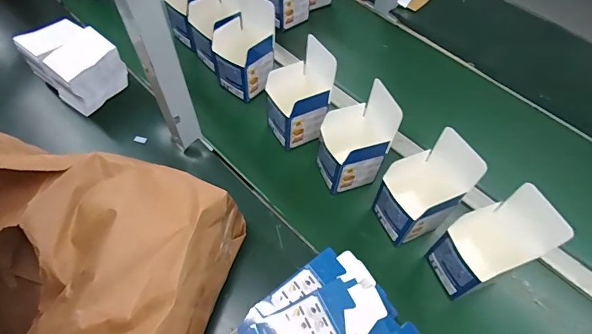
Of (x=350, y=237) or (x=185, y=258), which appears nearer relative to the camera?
(x=185, y=258)

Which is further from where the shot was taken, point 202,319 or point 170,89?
point 170,89

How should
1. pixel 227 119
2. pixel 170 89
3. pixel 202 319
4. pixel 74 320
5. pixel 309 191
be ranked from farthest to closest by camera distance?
pixel 227 119 → pixel 309 191 → pixel 170 89 → pixel 202 319 → pixel 74 320

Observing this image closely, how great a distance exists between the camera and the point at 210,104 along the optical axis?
2.495 ft

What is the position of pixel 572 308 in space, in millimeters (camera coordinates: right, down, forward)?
(409, 209, 559)

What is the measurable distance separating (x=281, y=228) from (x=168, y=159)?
252 millimetres

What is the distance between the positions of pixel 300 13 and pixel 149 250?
61.7 cm

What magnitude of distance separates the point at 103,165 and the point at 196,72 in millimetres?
411

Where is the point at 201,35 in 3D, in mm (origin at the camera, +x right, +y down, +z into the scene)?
(-188, -261, 753)

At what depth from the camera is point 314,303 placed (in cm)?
49.7

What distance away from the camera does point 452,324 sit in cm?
59.0

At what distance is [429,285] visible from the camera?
604 mm

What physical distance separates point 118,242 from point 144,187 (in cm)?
7.4

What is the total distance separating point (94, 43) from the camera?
0.663 m

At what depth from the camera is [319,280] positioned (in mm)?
513

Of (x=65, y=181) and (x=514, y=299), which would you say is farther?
(x=514, y=299)

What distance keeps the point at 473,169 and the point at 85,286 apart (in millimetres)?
509

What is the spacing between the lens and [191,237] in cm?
46.9

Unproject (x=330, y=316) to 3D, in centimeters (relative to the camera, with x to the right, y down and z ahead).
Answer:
(4.5, 19.3, 48.9)

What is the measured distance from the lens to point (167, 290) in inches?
17.38

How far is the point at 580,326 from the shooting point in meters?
0.552

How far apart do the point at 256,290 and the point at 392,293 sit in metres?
0.221

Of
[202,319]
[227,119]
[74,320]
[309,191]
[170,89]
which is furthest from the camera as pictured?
[227,119]
